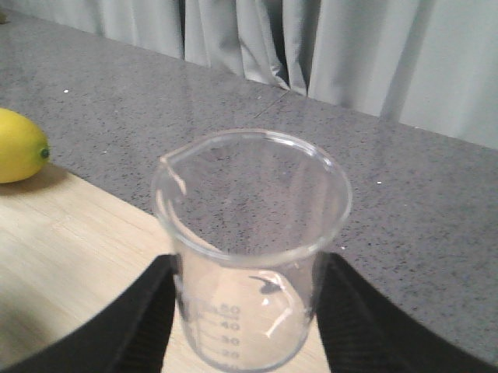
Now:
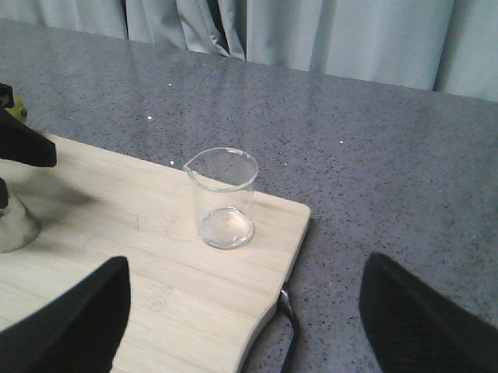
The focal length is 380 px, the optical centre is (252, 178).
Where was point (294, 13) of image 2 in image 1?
[371, 50]
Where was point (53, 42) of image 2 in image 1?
[106, 56]
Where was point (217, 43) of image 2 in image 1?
[277, 75]
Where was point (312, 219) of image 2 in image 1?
hidden
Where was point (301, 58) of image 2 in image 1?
[372, 101]
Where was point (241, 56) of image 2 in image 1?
[302, 91]
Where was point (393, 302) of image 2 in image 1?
on the gripper
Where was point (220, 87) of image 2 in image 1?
[274, 128]
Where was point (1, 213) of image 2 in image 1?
out of view
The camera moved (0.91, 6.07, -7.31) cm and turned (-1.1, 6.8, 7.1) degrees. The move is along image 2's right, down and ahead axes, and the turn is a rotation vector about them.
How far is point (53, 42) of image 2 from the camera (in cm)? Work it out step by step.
Match in image 1: (106, 56)
Lens distortion: small
Without the rotation = (106, 56) rotated by (1.1, -6.8, -7.1) degrees = (35, 64)
Shift in y = 64 - 42 = 22 px
Pixels from centre = 64 - 178 = -114 px
Depth = (focal length * move down - pixels from centre * move ahead) / shift = (380 * 6.07 - (-114) * (-7.31)) / 22 = (2306.6 - 833.34) / 22 = 1473.26 / 22 = 67.0 cm
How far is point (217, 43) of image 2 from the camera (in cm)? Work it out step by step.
Match in image 1: (277, 75)
Lens distortion: small
Without the rotation = (277, 75) rotated by (1.1, -6.8, -7.1) degrees = (218, 67)
Shift in y = 67 - 43 = 24 px
Pixels from centre = 67 - 178 = -111 px
Depth = (focal length * move down - pixels from centre * move ahead) / shift = (380 * 6.07 - (-111) * (-7.31)) / 24 = (2306.6 - 811.41) / 24 = 1495.19 / 24 = 62.3 cm
